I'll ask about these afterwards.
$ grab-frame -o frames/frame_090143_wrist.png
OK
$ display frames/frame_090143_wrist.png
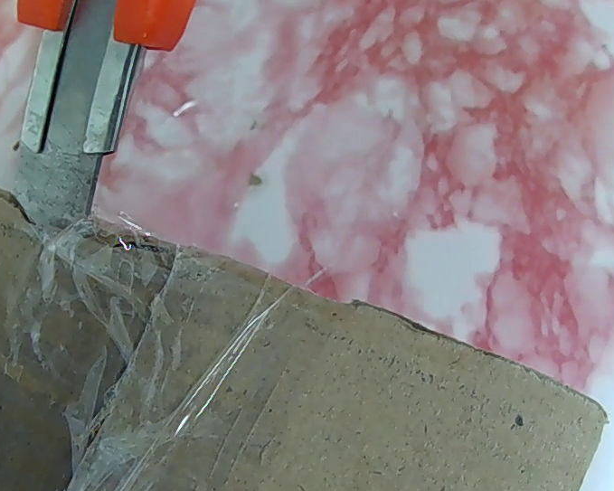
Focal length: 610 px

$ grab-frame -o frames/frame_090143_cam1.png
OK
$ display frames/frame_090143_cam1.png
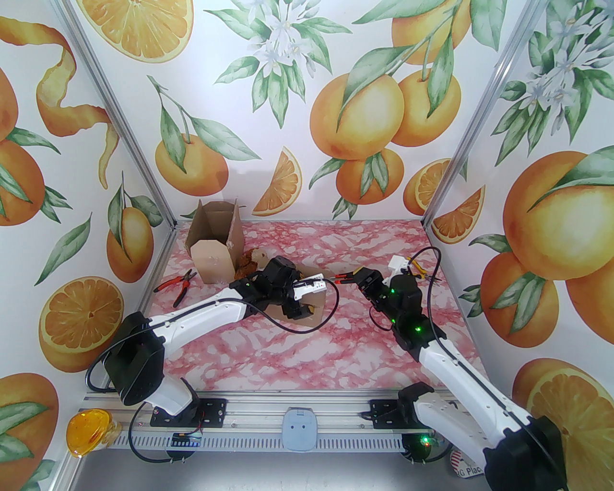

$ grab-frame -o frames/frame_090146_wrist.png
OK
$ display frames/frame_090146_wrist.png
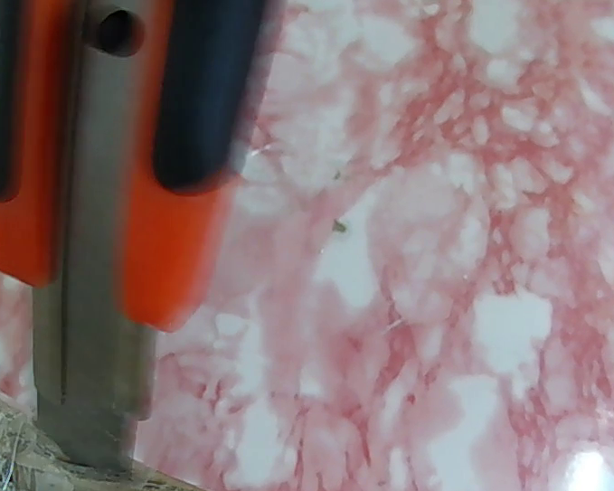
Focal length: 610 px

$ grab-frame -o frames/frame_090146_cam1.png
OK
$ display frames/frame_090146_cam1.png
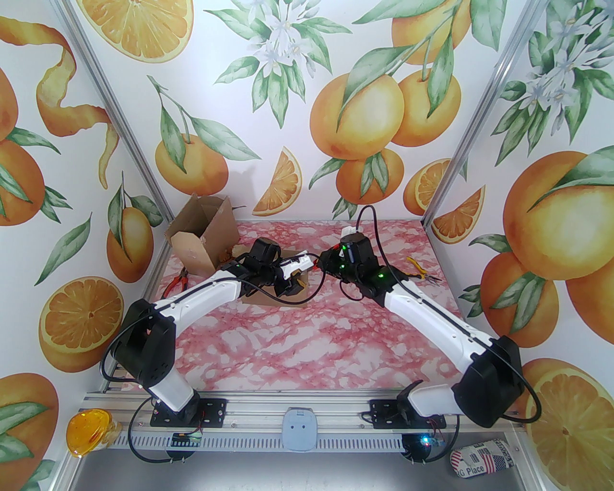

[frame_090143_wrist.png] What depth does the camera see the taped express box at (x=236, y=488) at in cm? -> 7.8
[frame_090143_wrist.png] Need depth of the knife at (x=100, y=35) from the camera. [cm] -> 8.9
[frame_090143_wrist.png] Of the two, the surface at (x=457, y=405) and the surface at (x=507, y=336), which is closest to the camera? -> surface at (x=457, y=405)
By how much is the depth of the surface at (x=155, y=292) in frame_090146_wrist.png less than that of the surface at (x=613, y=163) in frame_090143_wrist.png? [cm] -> 19.7
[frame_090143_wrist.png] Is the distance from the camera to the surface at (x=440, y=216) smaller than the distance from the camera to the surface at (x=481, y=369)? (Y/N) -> N
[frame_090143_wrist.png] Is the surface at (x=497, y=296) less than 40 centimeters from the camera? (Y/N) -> Y
